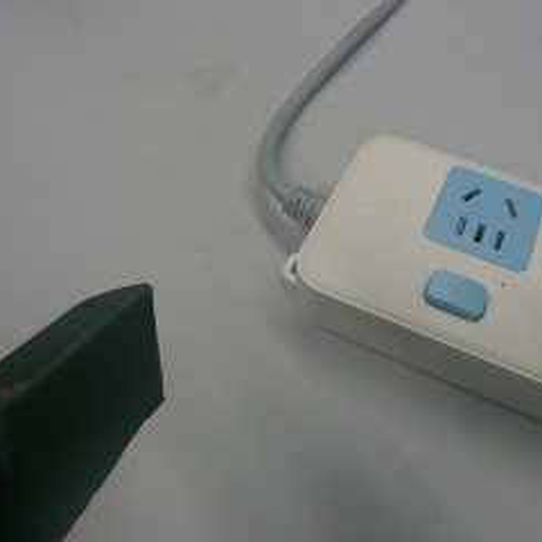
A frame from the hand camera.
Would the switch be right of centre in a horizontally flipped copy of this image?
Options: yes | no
no
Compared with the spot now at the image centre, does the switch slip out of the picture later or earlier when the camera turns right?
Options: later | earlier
later
